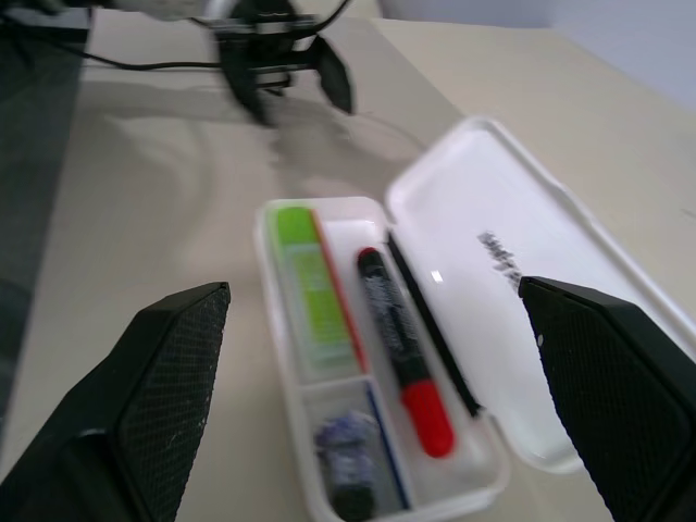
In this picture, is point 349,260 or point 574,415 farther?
point 349,260

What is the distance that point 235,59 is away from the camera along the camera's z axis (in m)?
0.290

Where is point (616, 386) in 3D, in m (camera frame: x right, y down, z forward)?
(0.043, 0.020, 0.067)

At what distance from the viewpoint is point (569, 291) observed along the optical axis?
0.083 m

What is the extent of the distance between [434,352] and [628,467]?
0.177 meters

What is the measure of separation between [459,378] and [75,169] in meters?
0.295

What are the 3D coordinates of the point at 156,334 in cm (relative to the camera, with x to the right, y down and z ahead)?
(-2.9, 1.2, 6.8)

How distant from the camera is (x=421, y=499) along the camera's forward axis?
183 mm

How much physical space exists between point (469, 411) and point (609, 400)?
16.2 centimetres

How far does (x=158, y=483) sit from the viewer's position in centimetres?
6.3

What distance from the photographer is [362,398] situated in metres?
0.210

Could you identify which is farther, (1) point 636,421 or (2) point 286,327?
(2) point 286,327

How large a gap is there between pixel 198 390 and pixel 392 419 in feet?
0.504

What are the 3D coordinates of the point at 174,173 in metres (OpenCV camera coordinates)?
(-0.124, -0.065, 0.317)

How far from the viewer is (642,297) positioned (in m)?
0.184

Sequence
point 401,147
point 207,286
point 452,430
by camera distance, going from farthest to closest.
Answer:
point 401,147 > point 452,430 > point 207,286

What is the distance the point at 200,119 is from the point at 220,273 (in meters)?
0.175

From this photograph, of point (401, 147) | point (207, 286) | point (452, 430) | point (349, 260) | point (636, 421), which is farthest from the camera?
point (401, 147)

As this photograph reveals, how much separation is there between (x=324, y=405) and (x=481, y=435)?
0.079 meters

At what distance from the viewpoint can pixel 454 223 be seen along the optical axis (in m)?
0.263

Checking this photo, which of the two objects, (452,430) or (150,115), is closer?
(452,430)

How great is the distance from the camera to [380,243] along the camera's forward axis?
0.960 feet

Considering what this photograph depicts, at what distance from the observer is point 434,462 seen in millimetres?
198
